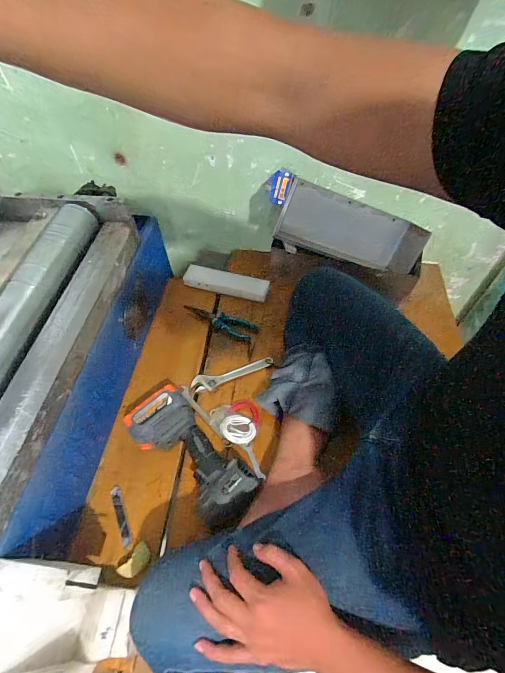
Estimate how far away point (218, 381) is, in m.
0.770
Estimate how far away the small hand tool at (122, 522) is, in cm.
62.2
